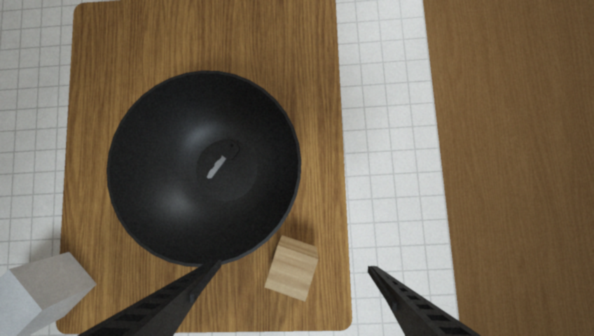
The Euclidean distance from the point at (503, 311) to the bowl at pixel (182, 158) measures 159.8 centimetres.
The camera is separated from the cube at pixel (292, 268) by 21.1 centimetres.
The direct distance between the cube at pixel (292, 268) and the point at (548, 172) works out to 159.3 centimetres.
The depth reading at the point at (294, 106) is 26.9 centimetres.
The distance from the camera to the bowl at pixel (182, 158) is 25.8 centimetres.
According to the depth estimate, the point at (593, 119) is 111.8 centimetres from the camera.
